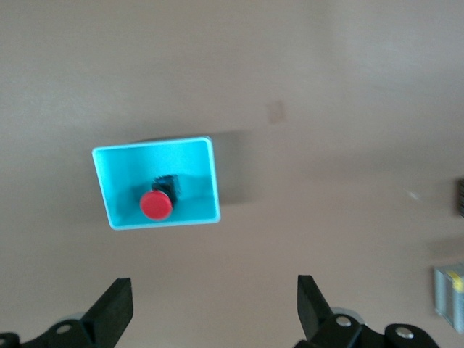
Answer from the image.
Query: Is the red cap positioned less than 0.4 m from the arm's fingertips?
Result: Yes
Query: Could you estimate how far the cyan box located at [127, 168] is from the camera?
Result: 0.411 m
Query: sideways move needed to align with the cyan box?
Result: 0.146 m to the left
